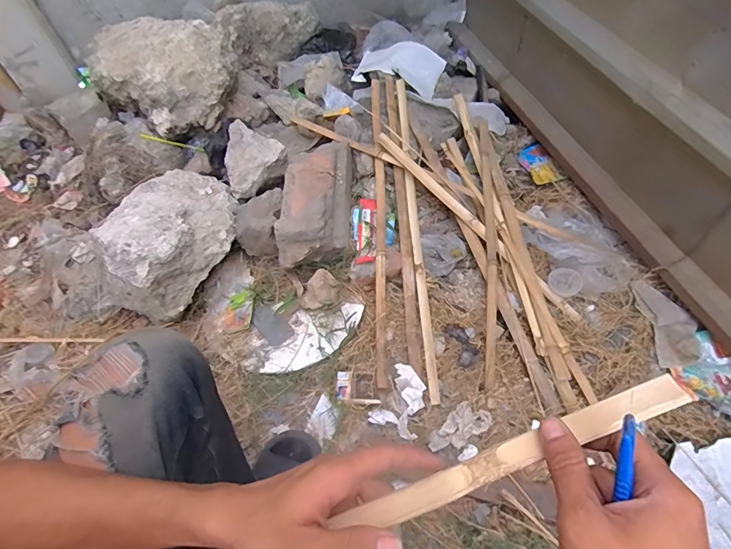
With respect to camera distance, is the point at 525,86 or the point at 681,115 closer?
the point at 681,115

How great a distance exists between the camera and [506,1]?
48.56 inches

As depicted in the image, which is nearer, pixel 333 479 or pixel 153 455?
pixel 333 479

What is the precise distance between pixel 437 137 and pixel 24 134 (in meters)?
1.218

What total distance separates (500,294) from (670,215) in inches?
14.91

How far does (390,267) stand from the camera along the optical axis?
0.980 m

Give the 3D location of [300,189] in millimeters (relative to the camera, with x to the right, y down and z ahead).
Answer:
(-151, -198, 971)

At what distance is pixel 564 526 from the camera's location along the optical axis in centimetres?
23.0

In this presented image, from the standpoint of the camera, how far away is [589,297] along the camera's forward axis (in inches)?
36.11

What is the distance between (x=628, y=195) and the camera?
94.9 cm

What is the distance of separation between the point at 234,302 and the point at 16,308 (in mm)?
488

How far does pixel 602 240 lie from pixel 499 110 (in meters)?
0.500

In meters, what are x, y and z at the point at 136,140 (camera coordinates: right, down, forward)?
(-0.609, -0.357, 1.106)

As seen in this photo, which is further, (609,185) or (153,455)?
(609,185)

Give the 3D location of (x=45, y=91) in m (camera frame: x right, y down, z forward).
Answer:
(-1.024, -0.585, 1.331)

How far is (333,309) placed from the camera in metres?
0.943

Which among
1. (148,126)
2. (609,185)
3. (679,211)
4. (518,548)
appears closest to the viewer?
(518,548)

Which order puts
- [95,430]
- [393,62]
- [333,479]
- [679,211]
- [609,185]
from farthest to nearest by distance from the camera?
[393,62] > [609,185] > [679,211] > [95,430] > [333,479]

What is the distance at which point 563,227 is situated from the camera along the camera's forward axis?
1001mm

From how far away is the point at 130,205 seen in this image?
893 mm

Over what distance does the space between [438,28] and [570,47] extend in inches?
22.73

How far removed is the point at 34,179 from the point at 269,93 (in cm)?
70.6

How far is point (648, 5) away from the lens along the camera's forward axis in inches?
30.96
